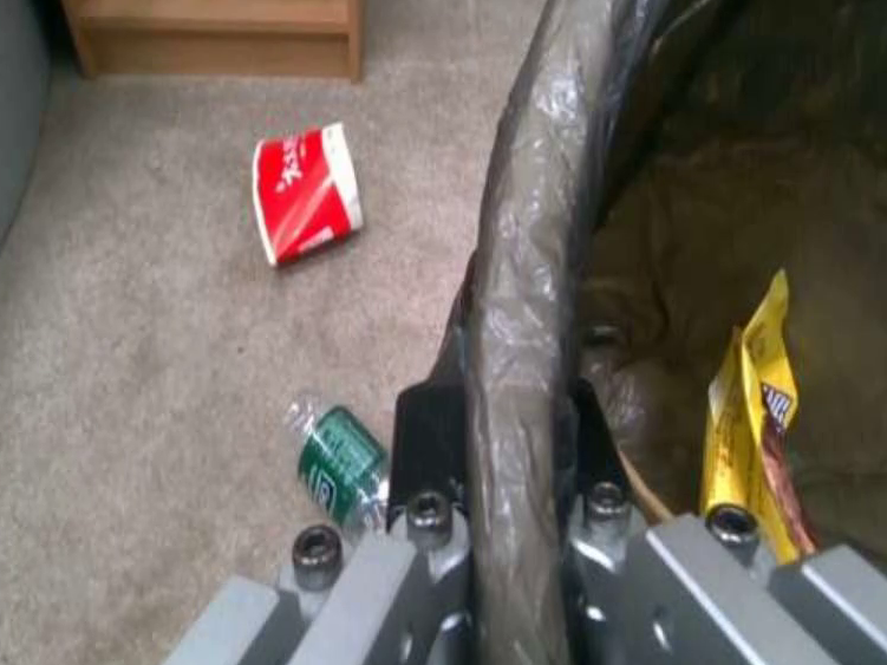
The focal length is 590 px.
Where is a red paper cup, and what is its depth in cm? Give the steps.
Position in the image: (307, 207)
Endpoints: (254, 206), (355, 182)
Size in pixels = √((355 − 254)² + (206 − 182)²) = 104 px
True size ≈ 11.0 cm
Depth = focal length × true size ÷ size in pixels = 590 × 11.0 ÷ 104 = 62.4 cm
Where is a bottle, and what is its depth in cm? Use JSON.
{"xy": [343, 463], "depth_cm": 45.4}
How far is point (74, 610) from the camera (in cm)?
44.2
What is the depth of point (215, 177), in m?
0.716
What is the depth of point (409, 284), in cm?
63.2
